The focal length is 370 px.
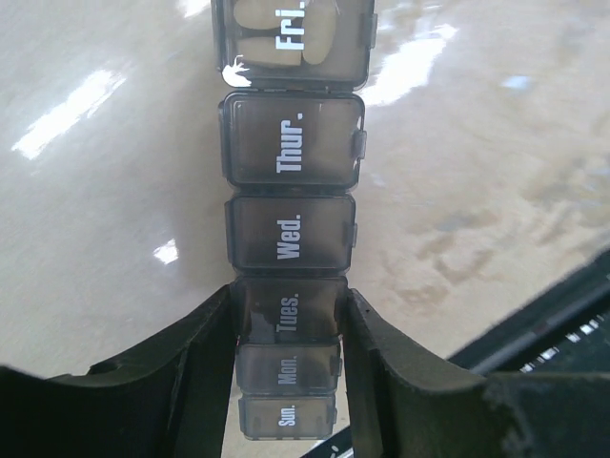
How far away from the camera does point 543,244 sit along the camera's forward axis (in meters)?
0.18

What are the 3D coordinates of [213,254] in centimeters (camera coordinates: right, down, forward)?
(-3.9, 0.9, 14.9)

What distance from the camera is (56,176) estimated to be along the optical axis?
0.13 metres

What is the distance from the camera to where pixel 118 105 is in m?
0.12

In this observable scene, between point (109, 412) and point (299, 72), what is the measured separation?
8.4cm

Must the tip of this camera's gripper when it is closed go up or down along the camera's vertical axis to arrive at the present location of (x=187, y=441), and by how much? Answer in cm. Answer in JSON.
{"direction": "down", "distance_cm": 2.1}

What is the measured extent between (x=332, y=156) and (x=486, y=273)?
0.12m

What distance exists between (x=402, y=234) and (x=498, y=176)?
0.159 feet

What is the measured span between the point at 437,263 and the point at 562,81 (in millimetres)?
90

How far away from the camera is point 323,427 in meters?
0.14

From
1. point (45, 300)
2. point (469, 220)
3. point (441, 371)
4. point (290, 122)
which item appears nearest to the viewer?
point (441, 371)

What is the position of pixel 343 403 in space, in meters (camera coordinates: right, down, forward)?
(0.018, 0.093, 0.201)

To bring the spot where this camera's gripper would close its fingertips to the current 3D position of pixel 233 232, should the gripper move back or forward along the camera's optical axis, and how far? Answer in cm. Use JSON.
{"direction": "back", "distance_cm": 3.4}

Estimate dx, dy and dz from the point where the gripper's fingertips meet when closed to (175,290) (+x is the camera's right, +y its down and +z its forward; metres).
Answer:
(-0.048, 0.000, 0.004)

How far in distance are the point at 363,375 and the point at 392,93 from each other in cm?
9.8

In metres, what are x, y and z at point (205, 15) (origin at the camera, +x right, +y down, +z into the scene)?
(-0.033, -0.067, 0.115)

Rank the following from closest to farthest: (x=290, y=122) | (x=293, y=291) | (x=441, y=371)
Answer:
(x=441, y=371), (x=290, y=122), (x=293, y=291)

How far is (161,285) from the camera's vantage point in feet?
0.49

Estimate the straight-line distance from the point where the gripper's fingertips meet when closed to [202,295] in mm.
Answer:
38

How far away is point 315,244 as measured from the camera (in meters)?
0.12

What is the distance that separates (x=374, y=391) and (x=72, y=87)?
0.12 m

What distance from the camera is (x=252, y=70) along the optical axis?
0.314 ft

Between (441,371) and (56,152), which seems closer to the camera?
(441,371)

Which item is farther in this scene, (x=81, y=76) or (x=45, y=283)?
(x=45, y=283)

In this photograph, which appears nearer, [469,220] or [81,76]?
[81,76]

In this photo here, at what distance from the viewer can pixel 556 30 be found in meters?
0.14

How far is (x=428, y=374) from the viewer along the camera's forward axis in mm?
66
